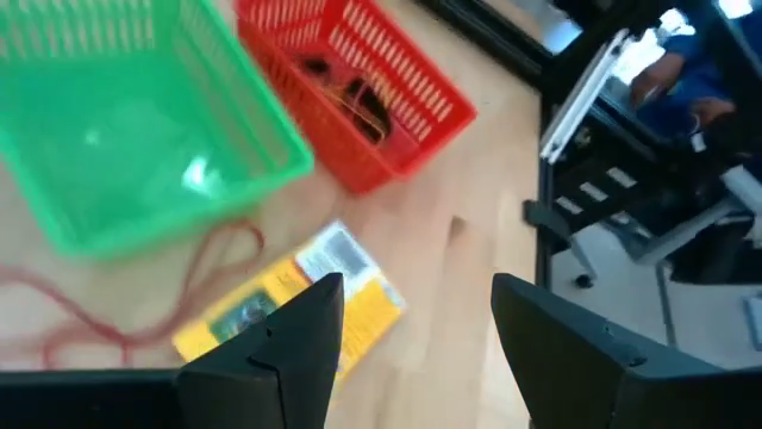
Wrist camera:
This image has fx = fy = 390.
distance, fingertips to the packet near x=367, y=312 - 12 centimeters.
